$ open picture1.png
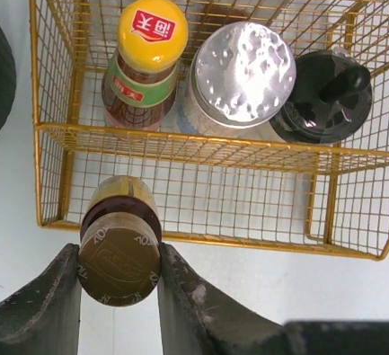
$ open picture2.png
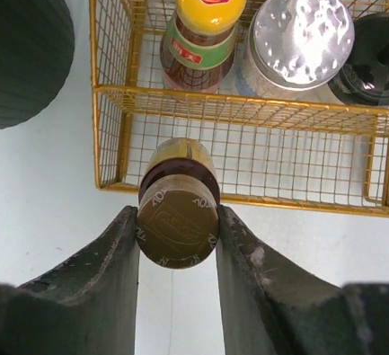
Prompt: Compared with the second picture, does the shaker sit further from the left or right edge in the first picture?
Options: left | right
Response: right

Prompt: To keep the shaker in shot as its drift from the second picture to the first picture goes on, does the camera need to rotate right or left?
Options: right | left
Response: left

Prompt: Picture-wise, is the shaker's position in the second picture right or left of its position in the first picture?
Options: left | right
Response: right

